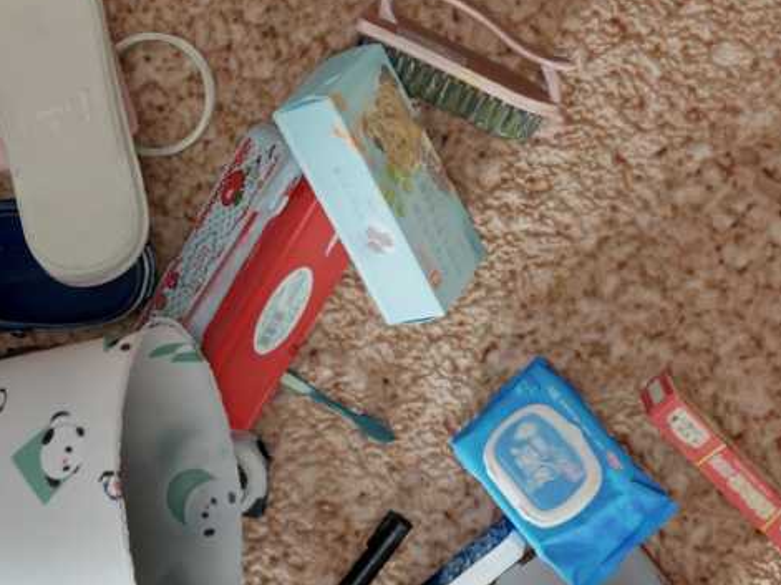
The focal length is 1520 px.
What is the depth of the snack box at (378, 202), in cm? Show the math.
Endpoints: (319, 65), (445, 315)
Physical span ≈ 18.5 cm
Span in the image = √((445 - 319)² + (315 - 65)²) = 280 px
Depth = focal length · physical span / span in the image = 1520 · 18.5 / 280 = 100.4 cm
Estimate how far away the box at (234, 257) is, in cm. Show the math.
Endpoints: (269, 123), (234, 429)
Physical span ≈ 21.6 cm
Span in the image = √((269 - 234)² + (429 - 123)²) = 308 px
Depth = focal length · physical span / span in the image = 1520 · 21.6 / 308 = 106.6 cm
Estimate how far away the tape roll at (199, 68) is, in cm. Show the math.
Endpoints: (162, 32), (162, 157)
Physical span ≈ 8.8 cm
Span in the image = 157 - 32 = 125 px
Depth = focal length · physical span / span in the image = 1520 · 8.8 / 125 = 107.0 cm
